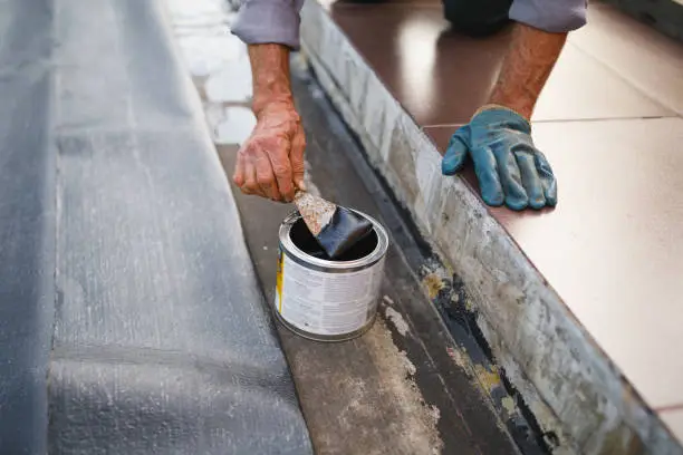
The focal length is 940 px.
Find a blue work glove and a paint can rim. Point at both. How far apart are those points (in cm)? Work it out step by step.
Blue work glove: pixel (502, 160), depth: about 114.9 cm
Paint can rim: pixel (330, 263), depth: about 108.7 cm
Gap across the image: about 24.3 cm
Depth gap = 114.9 - 108.7 = 6.2 cm
Total distance = sqrt(gap across the image^2 + depth gap^2) = sqrt(24.3^2 + 6.2^2) = 25.1 cm
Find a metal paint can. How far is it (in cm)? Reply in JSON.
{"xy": [328, 283], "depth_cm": 110.2}
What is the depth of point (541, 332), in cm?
104.7
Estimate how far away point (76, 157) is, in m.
1.412
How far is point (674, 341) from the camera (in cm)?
98.8
